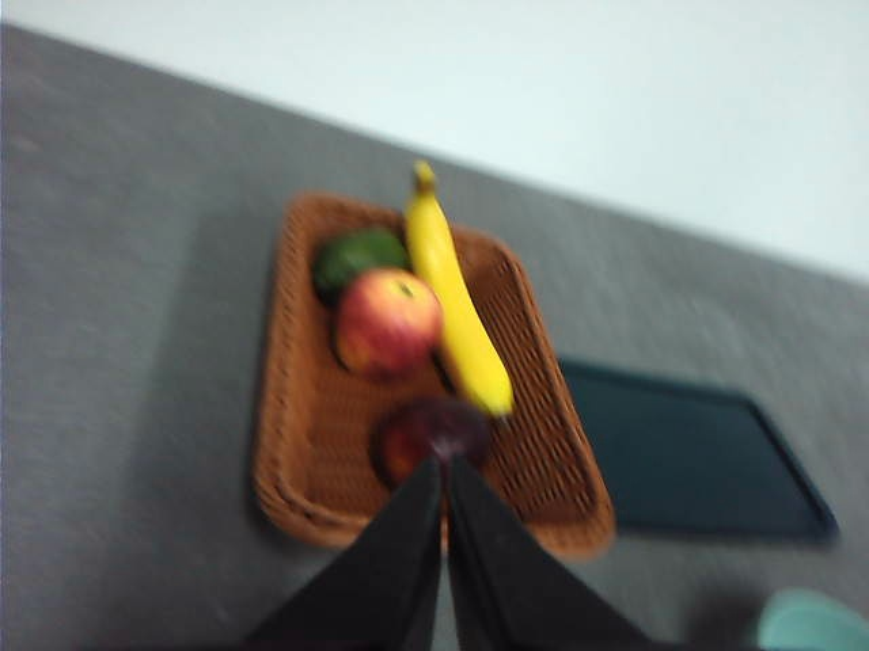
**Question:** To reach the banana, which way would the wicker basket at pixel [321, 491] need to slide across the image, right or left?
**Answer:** Right

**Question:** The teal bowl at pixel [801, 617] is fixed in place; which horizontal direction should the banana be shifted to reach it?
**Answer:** Right

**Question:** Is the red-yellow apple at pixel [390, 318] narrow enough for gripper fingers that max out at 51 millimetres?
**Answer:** No

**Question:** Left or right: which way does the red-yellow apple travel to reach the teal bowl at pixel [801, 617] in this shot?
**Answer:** Right

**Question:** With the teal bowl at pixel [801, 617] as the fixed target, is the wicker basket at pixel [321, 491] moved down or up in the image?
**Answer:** Down

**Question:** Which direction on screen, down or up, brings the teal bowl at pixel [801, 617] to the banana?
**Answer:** Up

